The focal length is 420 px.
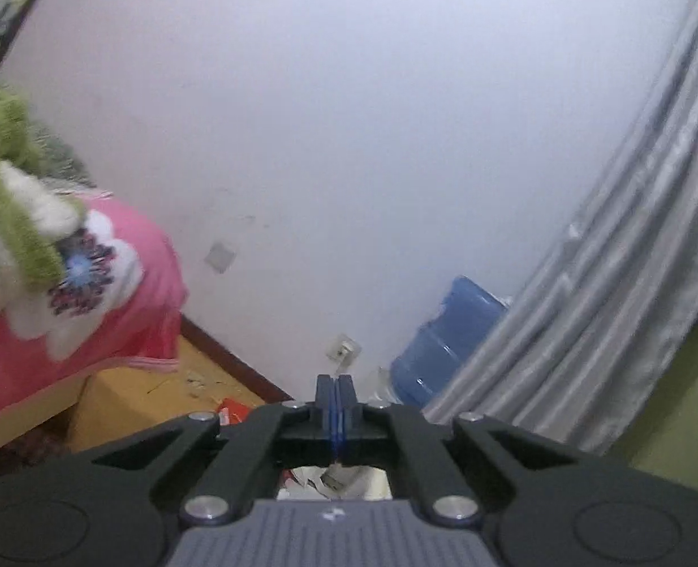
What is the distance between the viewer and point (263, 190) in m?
1.330

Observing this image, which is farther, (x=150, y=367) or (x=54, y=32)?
(x=54, y=32)

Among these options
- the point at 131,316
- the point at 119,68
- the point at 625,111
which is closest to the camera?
the point at 131,316

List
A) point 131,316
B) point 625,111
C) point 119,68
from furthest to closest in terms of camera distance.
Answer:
point 119,68
point 625,111
point 131,316

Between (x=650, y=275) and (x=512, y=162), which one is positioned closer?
(x=650, y=275)

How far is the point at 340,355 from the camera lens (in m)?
1.362

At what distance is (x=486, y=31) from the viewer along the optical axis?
1.159m

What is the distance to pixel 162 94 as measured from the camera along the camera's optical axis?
132.6 cm

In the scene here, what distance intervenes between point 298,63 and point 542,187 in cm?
87.9

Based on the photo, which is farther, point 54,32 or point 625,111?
point 54,32

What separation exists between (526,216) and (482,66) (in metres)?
0.501

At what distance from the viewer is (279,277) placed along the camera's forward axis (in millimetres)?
1361

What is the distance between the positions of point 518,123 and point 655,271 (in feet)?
2.244

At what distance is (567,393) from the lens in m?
0.796

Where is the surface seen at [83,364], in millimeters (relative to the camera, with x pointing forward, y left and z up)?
(511, 378, -116)

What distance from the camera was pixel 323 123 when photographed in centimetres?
127.3

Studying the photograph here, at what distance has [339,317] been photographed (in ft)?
4.416

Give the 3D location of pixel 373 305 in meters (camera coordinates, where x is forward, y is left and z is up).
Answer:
(1.322, -0.077, -0.068)

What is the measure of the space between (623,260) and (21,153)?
44.48 inches

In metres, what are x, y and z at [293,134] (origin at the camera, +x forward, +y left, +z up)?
(1.290, 0.174, 0.479)

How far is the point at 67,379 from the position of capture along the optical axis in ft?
1.679

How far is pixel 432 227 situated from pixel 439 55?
563 millimetres

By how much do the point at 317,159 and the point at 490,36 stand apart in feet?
2.361
